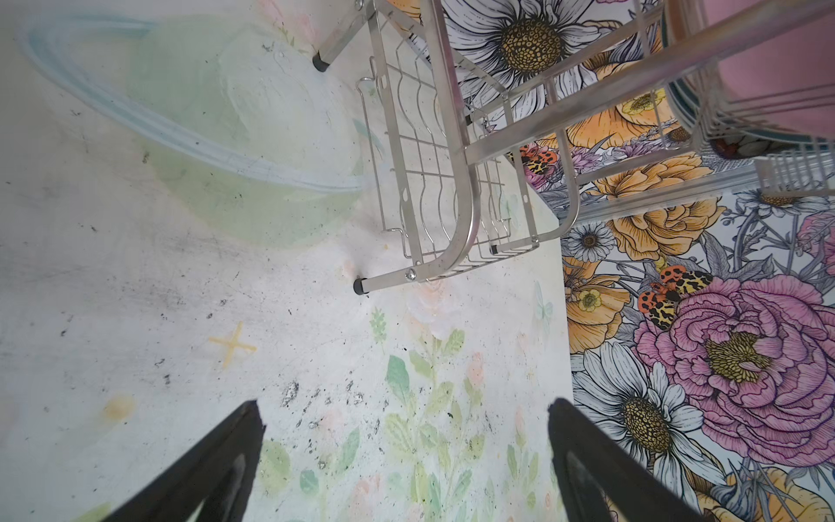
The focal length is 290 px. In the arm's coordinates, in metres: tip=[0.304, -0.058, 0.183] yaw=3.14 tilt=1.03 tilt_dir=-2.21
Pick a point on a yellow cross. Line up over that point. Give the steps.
Yellow cross: pixel (230, 343)
Spot straight below the gripper: (233, 380)
Error right in the image ≈ -0.006 m
Error up in the image ≈ 0.024 m
Image right, in the arm's axes = (cos(yaw), sin(yaw)) = (cos(3.14), sin(3.14)) = (-1.000, 0.002)
Image up, in the arm's axes = (-sin(yaw), cos(yaw)) = (-0.002, -1.000)
Move = error right * image right + error up * image up = -0.006 * (-1.000, 0.002) + 0.024 * (-0.002, -1.000) = (0.006, -0.024) m
Target = tip + move = (0.304, -0.058) + (0.006, -0.024) = (0.310, -0.082) m
Length of the move = sqrt(0.006^2 + (-0.024)^2) = 0.025 m
Lined up to begin with (within 0.02 m)? 0.025 >= 0.02, so no
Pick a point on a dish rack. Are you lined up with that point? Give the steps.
Dish rack: pixel (459, 229)
Spot straight below the gripper: (233, 380)
Error right in the image ≈ 0.090 m
Error up in the image ≈ 0.095 m
Image right, in the arm's axes = (cos(yaw), sin(yaw)) = (cos(3.14), sin(3.14)) = (-1.000, 0.002)
Image up, in the arm's axes = (-sin(yaw), cos(yaw)) = (-0.002, -1.000)
Move = error right * image right + error up * image up = 0.090 * (-1.000, 0.002) + 0.095 * (-0.002, -1.000) = (-0.090, -0.095) m
Target = tip + move = (0.304, -0.058) + (-0.090, -0.095) = (0.214, -0.153) m
Length of the move = sqrt((-0.090)^2 + (-0.095)^2) = 0.131 m
Lined up (within 0.02 m)? 0.131 >= 0.02, so no
